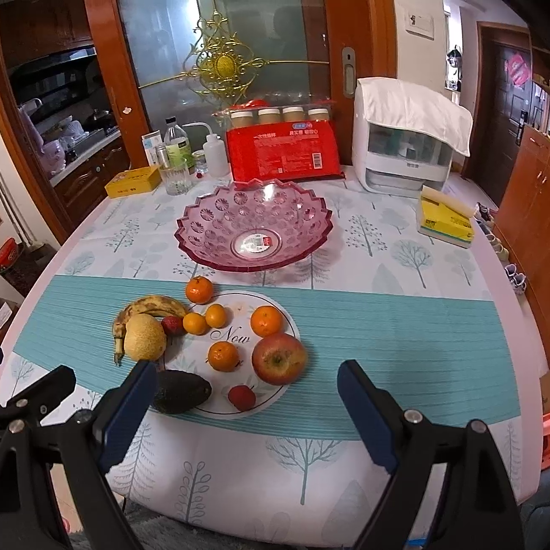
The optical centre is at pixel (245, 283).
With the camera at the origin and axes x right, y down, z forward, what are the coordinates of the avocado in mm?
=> -78, 118, 283
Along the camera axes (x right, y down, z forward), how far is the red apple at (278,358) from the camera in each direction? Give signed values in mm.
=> 35, 77, 289
